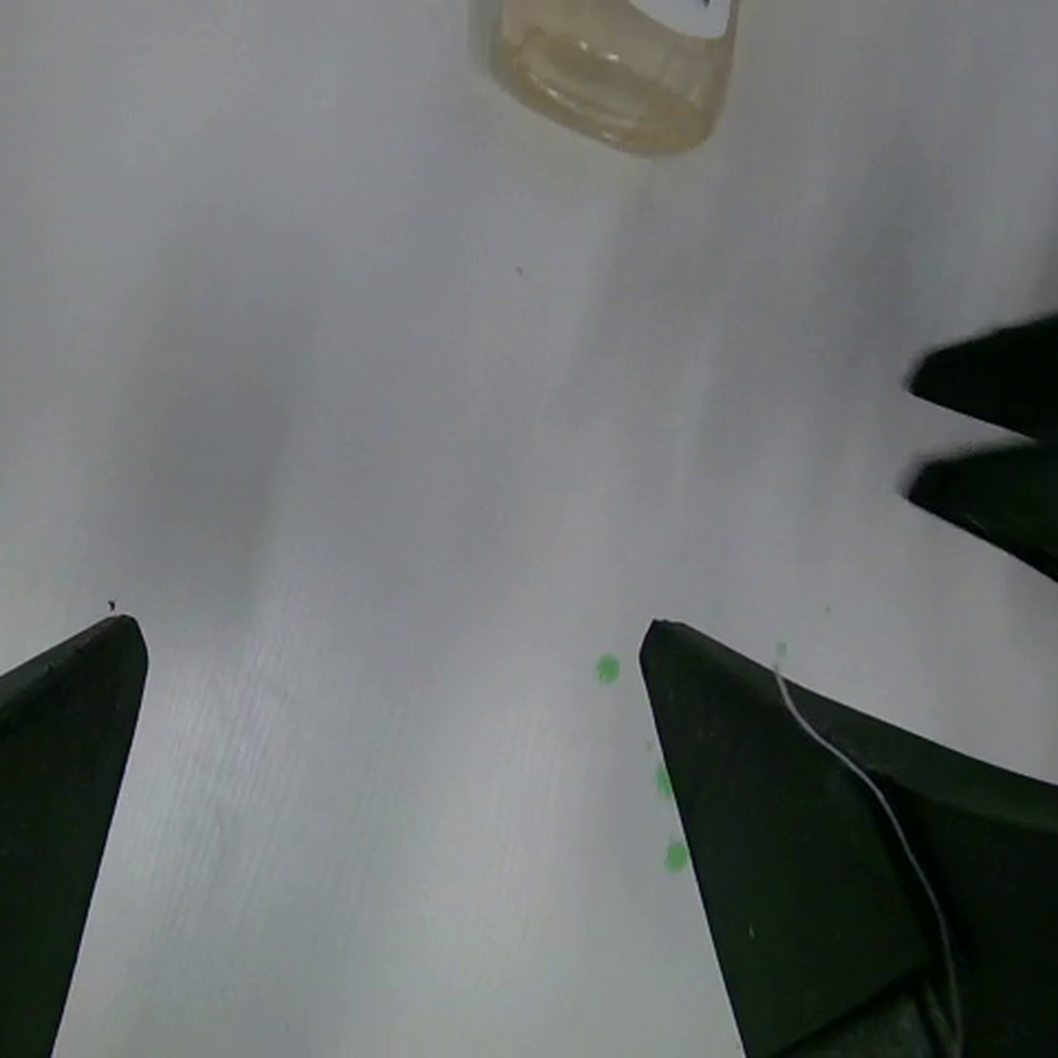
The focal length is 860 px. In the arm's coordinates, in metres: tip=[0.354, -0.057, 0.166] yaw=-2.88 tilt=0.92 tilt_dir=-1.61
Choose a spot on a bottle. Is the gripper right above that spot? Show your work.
Bottle: pixel (631, 71)
Where the gripper would land: (235, 590)
Gap right in the picture ≈ 0.145 m
Gap up in the picture ≈ 0.200 m
Picture right, in the arm's axes = (cos(yaw), sin(yaw)) = (cos(-2.88), sin(-2.88)) = (-0.966, -0.259)
Picture up, in the arm's axes = (-sin(yaw), cos(yaw)) = (0.259, -0.966)
Move = gap right × picture right + gap up × picture up = 0.145 × (-0.966, -0.259) + 0.200 × (0.259, -0.966) = (-0.088, -0.231) m
Target = tip + move = (0.354, -0.057) + (-0.088, -0.231) = (0.266, -0.288) m
Distance to move = √((-0.088)² + (-0.231)²) = 0.247 m
Lined up (within 0.02 m)? 0.247 ≥ 0.02, so no
